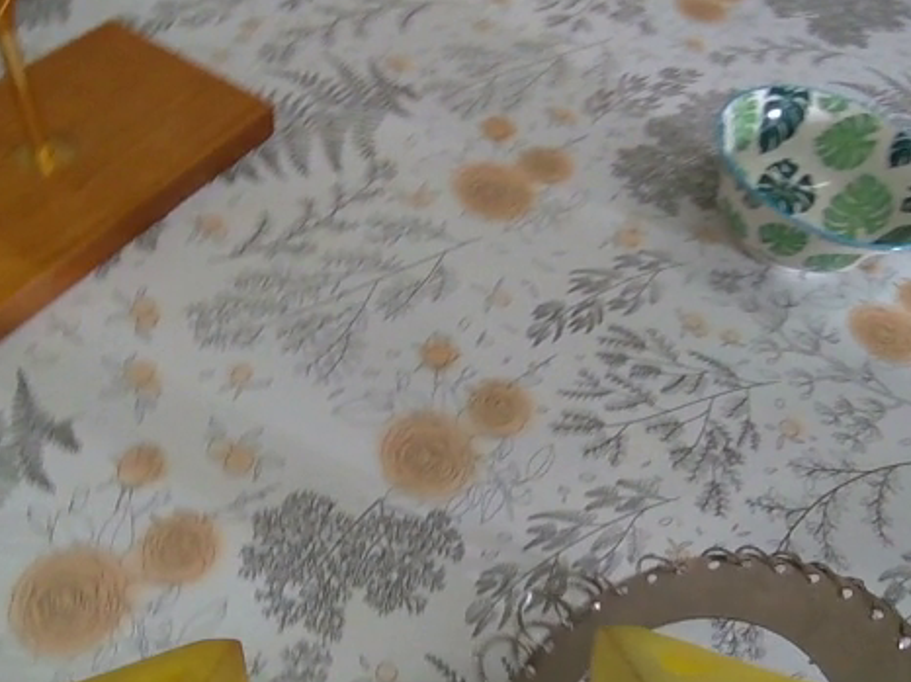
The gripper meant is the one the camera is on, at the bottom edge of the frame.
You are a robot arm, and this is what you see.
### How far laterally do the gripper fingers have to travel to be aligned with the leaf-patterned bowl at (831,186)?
right: 24.0 centimetres

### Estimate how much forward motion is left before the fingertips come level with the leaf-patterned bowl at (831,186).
37.0 centimetres

